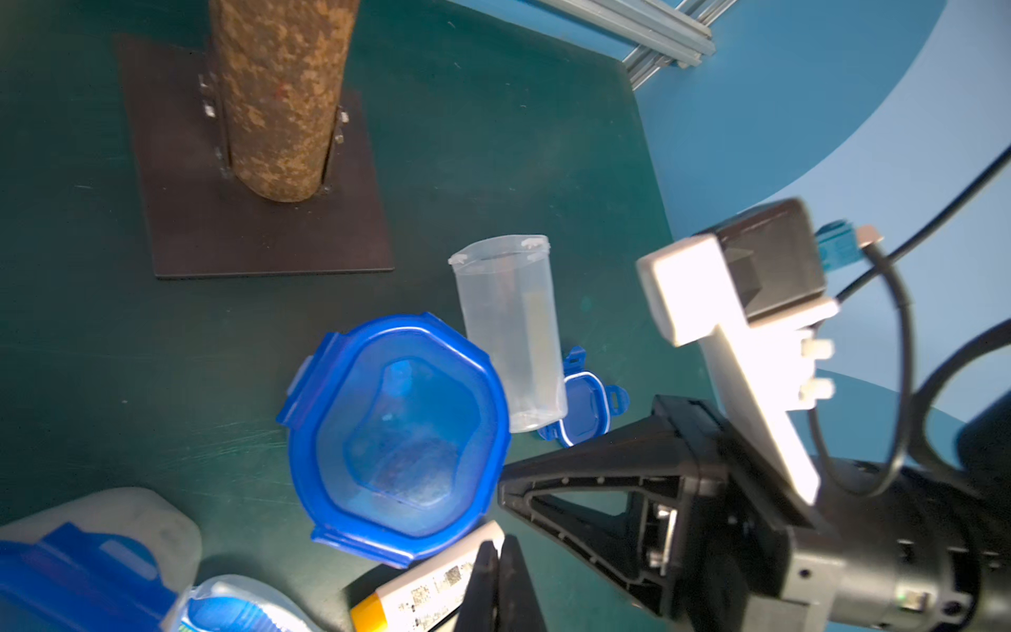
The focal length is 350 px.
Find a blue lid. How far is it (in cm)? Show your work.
Location: (395, 413)
Endpoints: (291, 472), (507, 408)
Size in the image = √((507 − 291)² + (472 − 408)²) = 225 px
Actual size ≈ 8.1 cm
Distance from the camera = focal length × actual size / size in the image = 350 × 8.1 / 225 = 12.6 cm
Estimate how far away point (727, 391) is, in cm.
11.8
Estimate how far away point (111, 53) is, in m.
0.208
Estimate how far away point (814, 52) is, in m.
0.403
